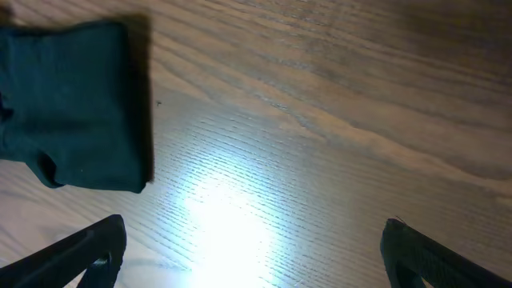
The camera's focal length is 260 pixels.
Prompt: How far off are the gripper fingertips from the black fabric at (72, 115)?
Response: Measured at the fingertips, my distance to the black fabric at (72, 115) is 248 mm.

